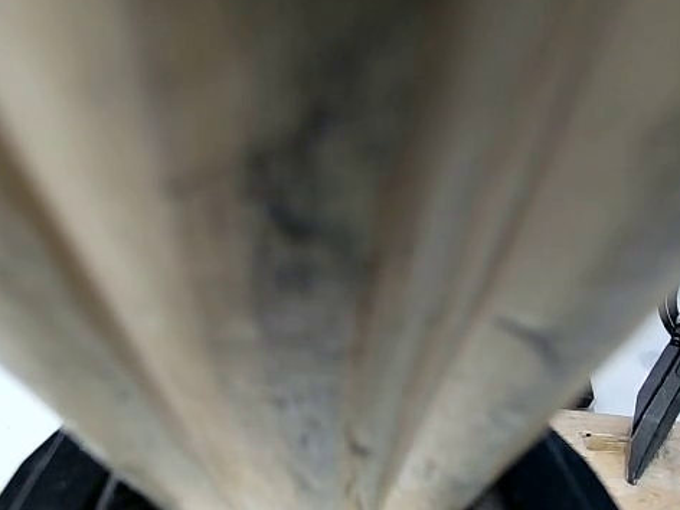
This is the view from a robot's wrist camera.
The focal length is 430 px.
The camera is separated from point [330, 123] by 1.5 in.
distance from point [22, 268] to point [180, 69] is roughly 1.0 in
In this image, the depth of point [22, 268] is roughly 1.7 in.
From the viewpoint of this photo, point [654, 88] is 1.5 in away.
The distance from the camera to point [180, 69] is 1.5 in.
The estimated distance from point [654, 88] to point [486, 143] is 0.5 in.
